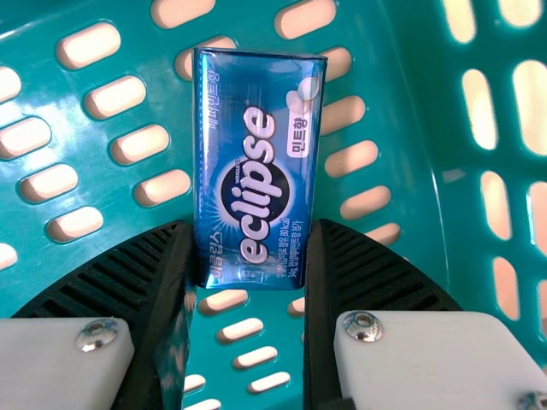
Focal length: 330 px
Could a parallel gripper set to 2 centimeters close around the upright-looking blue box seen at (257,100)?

No.

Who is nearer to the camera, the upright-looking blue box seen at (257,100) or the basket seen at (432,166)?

The upright-looking blue box.

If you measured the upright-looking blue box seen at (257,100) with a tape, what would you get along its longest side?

Roughly 0.077 meters.

